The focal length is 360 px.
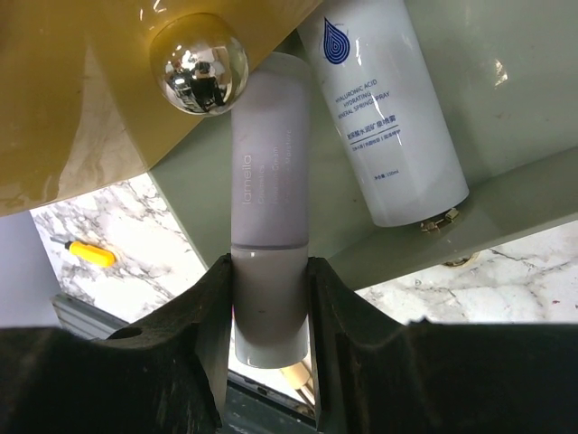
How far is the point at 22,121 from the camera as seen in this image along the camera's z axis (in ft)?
0.27

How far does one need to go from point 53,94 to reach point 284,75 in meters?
0.07

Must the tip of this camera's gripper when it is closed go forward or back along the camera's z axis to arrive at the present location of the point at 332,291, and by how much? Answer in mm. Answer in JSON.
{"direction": "back", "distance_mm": 47}

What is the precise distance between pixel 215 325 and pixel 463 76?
14.8 centimetres

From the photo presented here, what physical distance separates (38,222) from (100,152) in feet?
1.79

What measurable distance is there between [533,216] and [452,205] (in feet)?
0.14

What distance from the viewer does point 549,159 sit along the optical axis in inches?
5.48

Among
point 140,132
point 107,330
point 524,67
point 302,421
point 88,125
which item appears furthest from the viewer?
point 107,330

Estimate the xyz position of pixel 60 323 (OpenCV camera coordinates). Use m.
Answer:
(-0.443, 0.199, 0.672)

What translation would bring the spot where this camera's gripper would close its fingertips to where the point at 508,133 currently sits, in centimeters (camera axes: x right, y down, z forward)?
(10.0, -5.7, 0.4)

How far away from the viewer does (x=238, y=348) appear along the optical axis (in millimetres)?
139

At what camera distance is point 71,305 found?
60.8 cm

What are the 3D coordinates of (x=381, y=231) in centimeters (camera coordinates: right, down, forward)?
(4.8, 0.7, 19.0)

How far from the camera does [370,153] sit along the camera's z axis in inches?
5.69

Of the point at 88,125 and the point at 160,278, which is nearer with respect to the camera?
the point at 88,125

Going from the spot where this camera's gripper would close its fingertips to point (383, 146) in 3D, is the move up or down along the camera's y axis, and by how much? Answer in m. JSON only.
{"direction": "up", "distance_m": 0.049}

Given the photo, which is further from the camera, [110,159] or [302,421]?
[302,421]

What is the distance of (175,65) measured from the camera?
3.05 inches

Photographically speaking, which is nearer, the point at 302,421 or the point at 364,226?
the point at 364,226

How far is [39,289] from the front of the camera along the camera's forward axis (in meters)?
0.63

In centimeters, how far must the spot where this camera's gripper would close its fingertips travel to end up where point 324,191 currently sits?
7.0

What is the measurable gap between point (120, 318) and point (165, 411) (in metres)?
0.52

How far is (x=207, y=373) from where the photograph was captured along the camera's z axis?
0.264 ft

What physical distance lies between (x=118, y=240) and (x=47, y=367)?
1.422 ft

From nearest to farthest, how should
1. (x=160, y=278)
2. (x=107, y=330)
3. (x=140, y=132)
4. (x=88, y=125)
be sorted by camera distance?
1. (x=88, y=125)
2. (x=140, y=132)
3. (x=160, y=278)
4. (x=107, y=330)

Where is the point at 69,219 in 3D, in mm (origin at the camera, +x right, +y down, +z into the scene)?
(-307, 0, 483)

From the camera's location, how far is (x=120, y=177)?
165 mm
